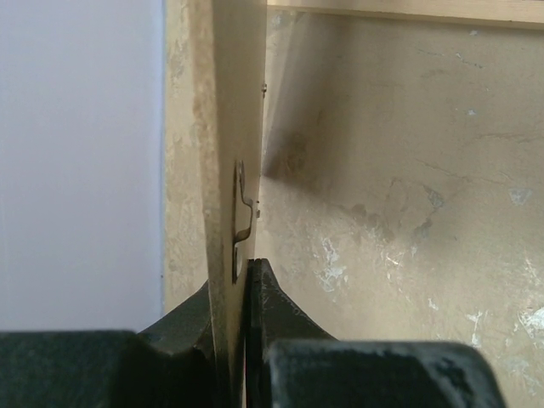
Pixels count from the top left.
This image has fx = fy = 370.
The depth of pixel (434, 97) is 35.6cm.
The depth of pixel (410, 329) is 39.0cm.
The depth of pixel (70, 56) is 53.3cm.
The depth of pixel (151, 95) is 64.2cm.
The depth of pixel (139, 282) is 67.5cm.
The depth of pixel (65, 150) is 54.5cm.
